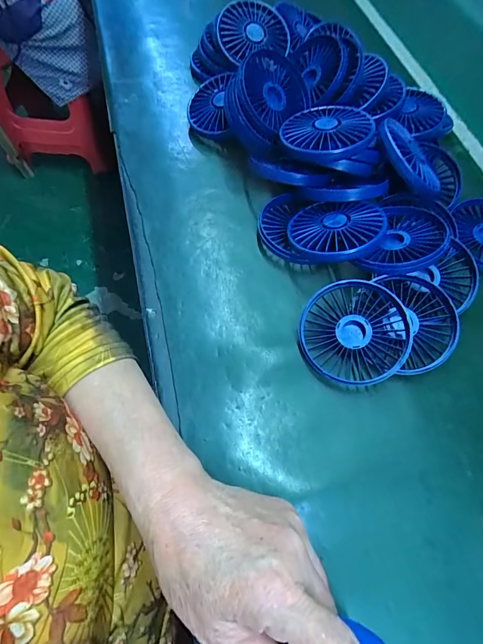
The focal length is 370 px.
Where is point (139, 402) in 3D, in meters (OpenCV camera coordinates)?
(-0.068, 0.054, 0.246)

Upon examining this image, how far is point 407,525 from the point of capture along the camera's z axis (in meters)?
0.26

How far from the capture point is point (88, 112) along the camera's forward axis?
109.7 cm

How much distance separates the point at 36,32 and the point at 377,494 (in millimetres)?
1187

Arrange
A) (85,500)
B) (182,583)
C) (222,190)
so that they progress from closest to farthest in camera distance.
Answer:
(182,583)
(85,500)
(222,190)

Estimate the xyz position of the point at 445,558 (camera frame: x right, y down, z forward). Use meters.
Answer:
(0.140, 0.162, 0.253)

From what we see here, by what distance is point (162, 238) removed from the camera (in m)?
0.37

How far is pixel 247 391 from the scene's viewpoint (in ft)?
0.99

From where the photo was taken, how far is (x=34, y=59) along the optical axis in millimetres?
958

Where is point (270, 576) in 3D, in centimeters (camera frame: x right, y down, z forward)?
(1.3, 11.4, 16.5)

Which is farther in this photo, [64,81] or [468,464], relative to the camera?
[64,81]

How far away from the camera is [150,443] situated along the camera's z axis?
22.3 centimetres

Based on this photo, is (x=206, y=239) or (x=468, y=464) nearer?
(x=468, y=464)

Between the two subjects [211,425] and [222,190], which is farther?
[222,190]

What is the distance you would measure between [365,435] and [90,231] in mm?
1151

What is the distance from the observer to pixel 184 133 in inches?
17.27

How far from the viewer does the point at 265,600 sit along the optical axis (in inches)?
6.31

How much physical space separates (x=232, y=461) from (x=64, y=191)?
126.9 cm

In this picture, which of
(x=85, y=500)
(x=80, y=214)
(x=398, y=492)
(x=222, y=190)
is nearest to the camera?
(x=85, y=500)

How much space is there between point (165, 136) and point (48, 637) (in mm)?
447

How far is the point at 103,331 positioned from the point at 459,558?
11.81 inches

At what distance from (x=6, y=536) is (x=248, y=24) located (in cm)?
54.1

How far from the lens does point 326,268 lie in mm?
356
